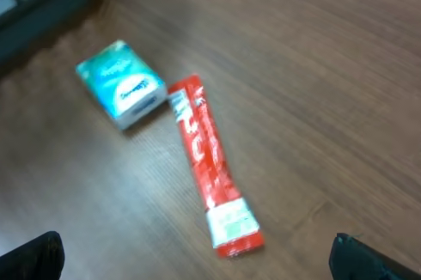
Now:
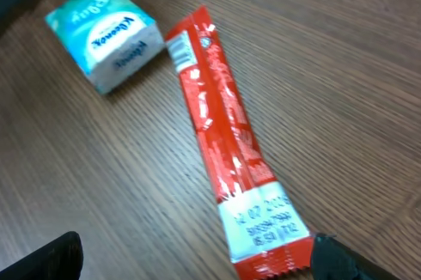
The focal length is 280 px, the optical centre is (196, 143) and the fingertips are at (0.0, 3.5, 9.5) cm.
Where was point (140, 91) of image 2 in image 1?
[149, 130]
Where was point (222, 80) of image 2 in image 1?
[210, 130]
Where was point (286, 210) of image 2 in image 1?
[247, 215]
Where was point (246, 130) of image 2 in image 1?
[224, 166]
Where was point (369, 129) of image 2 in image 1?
[294, 168]
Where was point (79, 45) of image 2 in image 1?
[108, 96]
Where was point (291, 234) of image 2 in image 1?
[249, 229]
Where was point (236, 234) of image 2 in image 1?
[217, 230]
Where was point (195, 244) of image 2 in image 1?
[189, 236]
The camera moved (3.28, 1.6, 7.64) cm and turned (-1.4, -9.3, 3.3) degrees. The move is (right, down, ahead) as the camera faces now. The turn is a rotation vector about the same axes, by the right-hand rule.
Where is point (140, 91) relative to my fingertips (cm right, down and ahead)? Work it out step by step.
Same point in image 1: (149, 130)
Lens distortion: small
Without the rotation = (149, 130) rotated by (1.4, 9.3, -3.3) degrees = (194, 125)
Disparity in x = 194 - 140 = 54 px
Pixels from centre = 194 - 196 = -2 px
Depth = (focal length × move right - pixels from centre × move ahead) / disparity = (280 × 3.28 - (-2) × 7.64) / 54 = (918.4 - (-15.28)) / 54 = 933.68 / 54 = 17.3 cm
Right of the camera = (x - centre x) × depth / focal length = (140 - 196) × 17.3 / 280 = -3.5 cm
Down from the camera = (y - centre y) × depth / focal length = (91 - 143) × 17.3 / 280 = -3.2 cm
From the fingertips = (right, down, depth) - fingertips = (-3.5, -3.2, 17.3) - (0.0, 3.5, 9.5) = (-3.5, -6.7, 7.8) cm
Is that point where the fingertips would close? no
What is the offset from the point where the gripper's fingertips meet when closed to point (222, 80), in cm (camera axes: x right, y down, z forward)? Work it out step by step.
Same point in image 1: (210, 130)
Lens distortion: small
Without the rotation = (210, 130) rotated by (1.4, 9.3, -3.3) degrees = (255, 121)
Disparity in y = 121 - 80 = 41 px
Pixels from centre = 121 - 143 = -22 px
Depth = (focal length × move down - pixels from centre × move ahead) / disparity = (280 × 1.6 - (-22) × 7.64) / 41 = (448 - (-168.08)) / 41 = 616.08 / 41 = 15.0 cm
Right of the camera = (x - centre x) × depth / focal length = (222 - 196) × 15.0 / 280 = 1.4 cm
Down from the camera = (y - centre y) × depth / focal length = (80 - 143) × 15.0 / 280 = -3.4 cm
From the fingertips = (right, down, depth) - fingertips = (1.4, -3.4, 15.0) - (0.0, 3.5, 9.5) = (1.4, -6.9, 5.5) cm
Is that point where the fingertips would close? no
